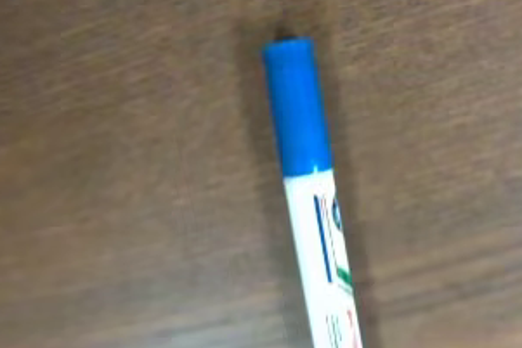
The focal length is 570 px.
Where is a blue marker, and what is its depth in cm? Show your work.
Location: (318, 265)
Endpoints: (297, 258), (345, 250)
Size in pixels = √((345 − 297)² + (258 − 250)²) = 49 px
Real size ≈ 1.5 cm
Depth = focal length × real size ÷ size in pixels = 570 × 1.5 ÷ 49 = 17.4 cm
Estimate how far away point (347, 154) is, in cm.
17.5
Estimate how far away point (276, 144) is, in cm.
17.8
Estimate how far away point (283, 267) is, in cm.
18.8
